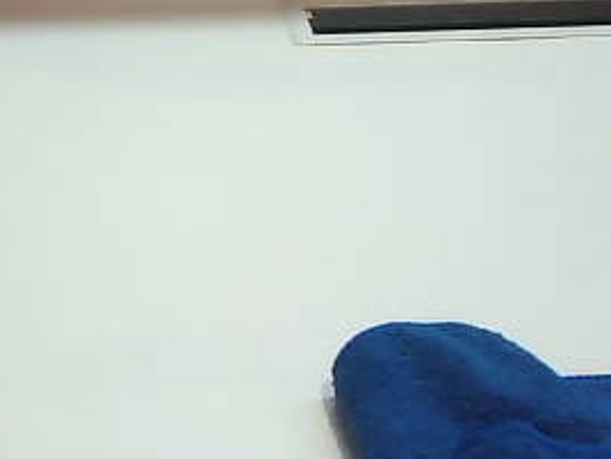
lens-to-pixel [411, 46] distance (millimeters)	652
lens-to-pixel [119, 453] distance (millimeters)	337
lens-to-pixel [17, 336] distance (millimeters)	385
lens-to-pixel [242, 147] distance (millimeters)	529
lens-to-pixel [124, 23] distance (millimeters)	679
